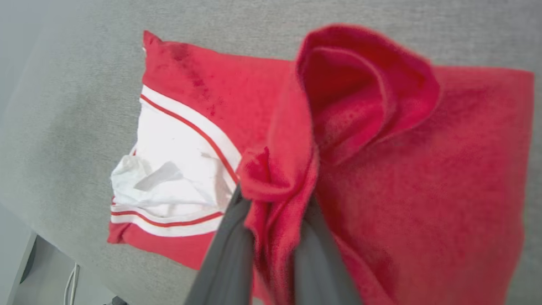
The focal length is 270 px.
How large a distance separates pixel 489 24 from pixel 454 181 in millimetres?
98

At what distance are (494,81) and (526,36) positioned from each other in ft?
0.116

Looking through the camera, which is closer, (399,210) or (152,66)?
(399,210)

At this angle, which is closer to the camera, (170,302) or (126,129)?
(170,302)

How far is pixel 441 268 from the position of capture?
134 mm

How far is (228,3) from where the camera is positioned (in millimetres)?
258

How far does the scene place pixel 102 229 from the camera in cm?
27.3

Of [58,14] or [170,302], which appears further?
[58,14]

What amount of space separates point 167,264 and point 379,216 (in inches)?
6.90

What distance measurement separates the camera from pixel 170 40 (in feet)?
0.921

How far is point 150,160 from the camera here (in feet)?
0.761

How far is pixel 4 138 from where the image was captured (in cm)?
43.8

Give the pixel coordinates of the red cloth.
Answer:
(359, 117)

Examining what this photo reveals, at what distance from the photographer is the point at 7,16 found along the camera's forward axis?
2.283 ft

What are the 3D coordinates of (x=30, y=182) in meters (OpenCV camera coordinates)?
(-0.328, 0.041, 0.357)

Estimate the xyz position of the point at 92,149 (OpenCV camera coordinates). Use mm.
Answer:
(-200, -3, 299)

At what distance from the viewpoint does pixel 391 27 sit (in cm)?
17.9

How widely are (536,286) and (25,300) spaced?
4.259ft
